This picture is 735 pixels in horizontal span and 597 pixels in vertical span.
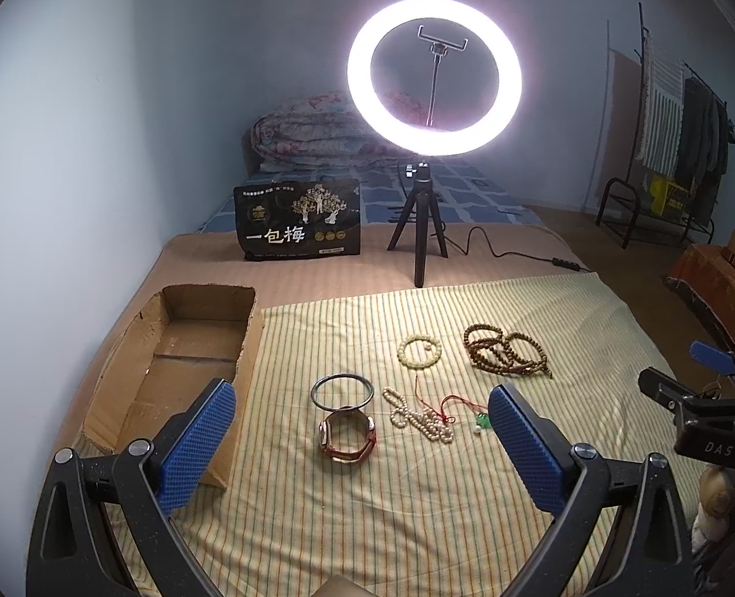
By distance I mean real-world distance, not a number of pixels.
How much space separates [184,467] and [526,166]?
2.058 meters

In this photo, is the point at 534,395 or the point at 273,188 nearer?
the point at 534,395

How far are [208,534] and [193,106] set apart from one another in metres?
0.931

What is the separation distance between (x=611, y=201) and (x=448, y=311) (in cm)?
227.0

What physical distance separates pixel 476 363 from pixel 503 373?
0.126 feet

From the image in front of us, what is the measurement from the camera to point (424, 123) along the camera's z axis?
0.407 m

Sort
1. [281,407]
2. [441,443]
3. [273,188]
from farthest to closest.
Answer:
[273,188]
[281,407]
[441,443]

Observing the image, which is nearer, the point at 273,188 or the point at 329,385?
the point at 329,385

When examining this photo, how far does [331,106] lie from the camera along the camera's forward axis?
99.4 centimetres

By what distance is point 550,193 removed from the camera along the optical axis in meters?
1.730

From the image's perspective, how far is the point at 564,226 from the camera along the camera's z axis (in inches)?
61.67

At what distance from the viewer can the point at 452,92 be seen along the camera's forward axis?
4.406 ft

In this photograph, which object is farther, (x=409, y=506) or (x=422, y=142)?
(x=422, y=142)

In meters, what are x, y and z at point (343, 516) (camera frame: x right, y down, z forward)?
(-0.020, 0.199, 0.230)

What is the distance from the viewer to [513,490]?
0.239 meters

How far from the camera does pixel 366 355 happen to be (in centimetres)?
38.8

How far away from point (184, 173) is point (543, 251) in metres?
0.906

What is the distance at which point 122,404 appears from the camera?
26.9 centimetres

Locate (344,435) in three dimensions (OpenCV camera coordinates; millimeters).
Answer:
(-23, 143, 300)

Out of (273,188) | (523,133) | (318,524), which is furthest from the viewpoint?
(523,133)

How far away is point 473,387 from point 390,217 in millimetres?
533

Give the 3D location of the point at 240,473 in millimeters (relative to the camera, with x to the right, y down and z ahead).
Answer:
(-126, 176, 255)

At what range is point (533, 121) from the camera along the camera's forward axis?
1428mm
